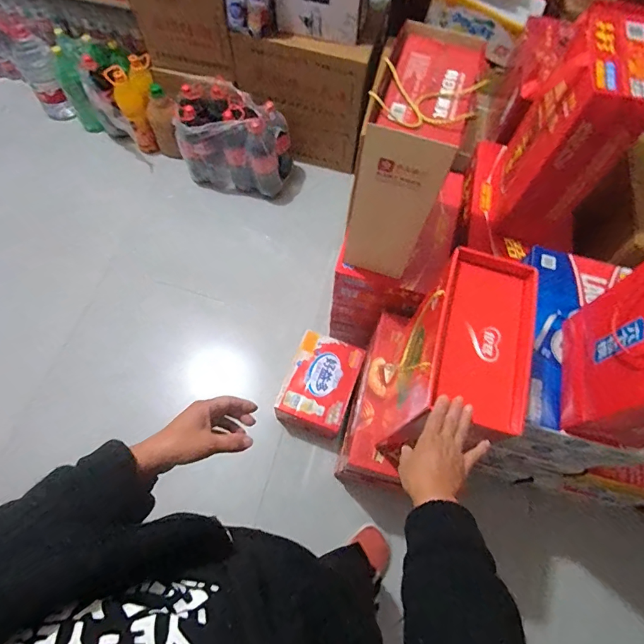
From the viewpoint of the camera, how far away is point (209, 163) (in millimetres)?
1651

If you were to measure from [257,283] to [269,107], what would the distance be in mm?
737

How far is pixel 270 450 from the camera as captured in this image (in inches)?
54.74

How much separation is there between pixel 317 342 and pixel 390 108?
75.3cm

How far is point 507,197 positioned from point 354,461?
753 millimetres

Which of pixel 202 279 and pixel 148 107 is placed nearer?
pixel 148 107

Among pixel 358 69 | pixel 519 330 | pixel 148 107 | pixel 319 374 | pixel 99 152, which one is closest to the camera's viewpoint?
pixel 519 330

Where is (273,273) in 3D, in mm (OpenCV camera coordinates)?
(-221, -218, 1890)

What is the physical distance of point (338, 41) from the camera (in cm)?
140.7

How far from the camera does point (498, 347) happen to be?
0.652 meters

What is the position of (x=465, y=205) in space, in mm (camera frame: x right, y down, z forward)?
(419, -339, 1221)

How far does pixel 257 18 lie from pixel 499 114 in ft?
2.767

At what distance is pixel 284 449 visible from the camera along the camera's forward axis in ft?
4.520

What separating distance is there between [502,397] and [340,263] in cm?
53.9

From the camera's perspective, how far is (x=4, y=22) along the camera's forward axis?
166.0 centimetres

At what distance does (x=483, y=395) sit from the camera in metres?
0.616

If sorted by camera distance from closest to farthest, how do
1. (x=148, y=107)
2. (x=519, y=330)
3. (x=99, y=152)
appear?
1. (x=519, y=330)
2. (x=148, y=107)
3. (x=99, y=152)

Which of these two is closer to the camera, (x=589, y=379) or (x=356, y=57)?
(x=589, y=379)

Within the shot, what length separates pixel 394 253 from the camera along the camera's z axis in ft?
3.185

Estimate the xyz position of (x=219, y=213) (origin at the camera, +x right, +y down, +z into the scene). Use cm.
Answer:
(-45.7, -48.2, 186.6)

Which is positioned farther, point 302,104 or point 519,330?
point 302,104

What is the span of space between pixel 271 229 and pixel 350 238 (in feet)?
3.054

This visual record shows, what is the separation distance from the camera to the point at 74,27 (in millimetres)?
1612
